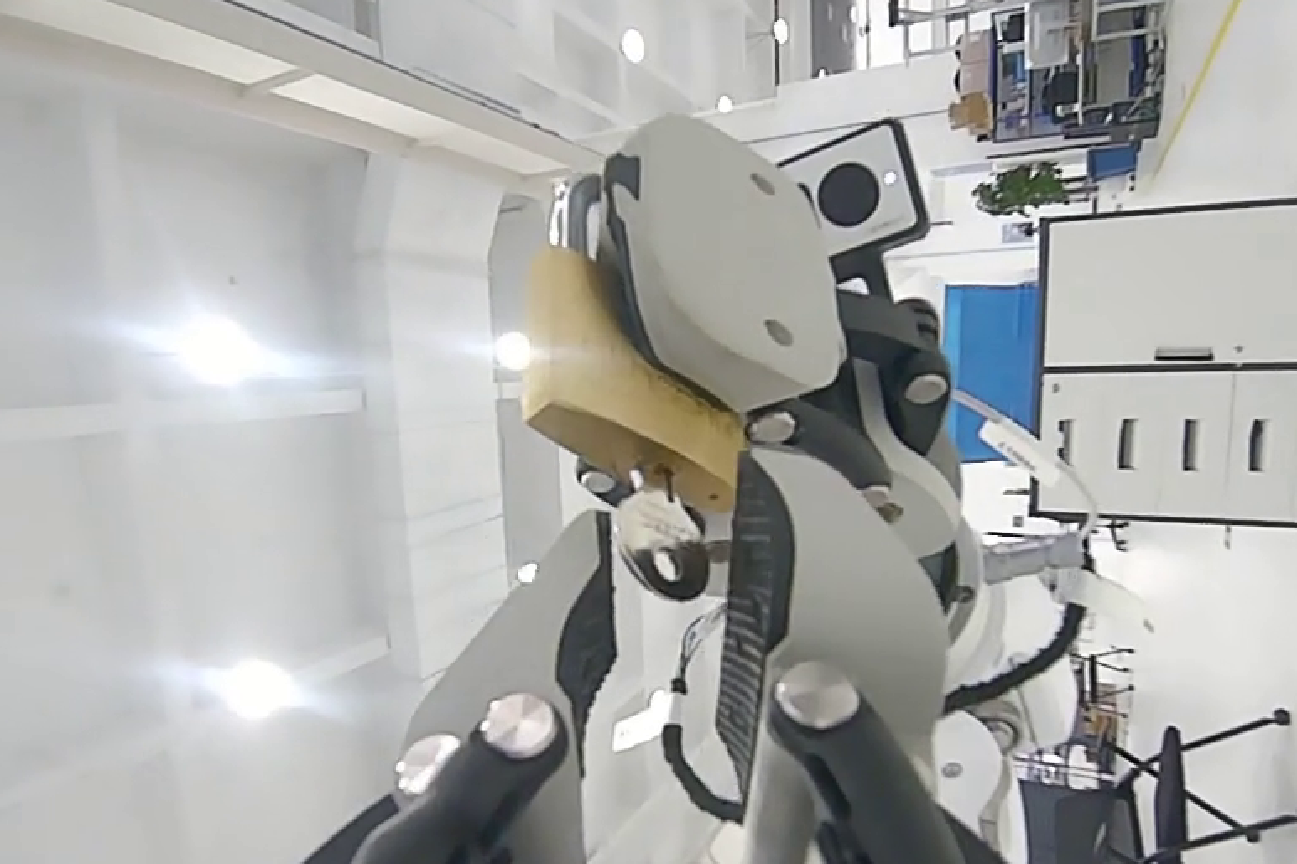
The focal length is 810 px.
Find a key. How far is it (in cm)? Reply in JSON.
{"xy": [661, 542], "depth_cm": 15.6}
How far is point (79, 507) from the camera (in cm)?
295.0
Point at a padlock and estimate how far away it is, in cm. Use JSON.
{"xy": [616, 373], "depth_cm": 15.2}
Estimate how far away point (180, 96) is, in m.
3.011
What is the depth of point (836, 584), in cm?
11.3
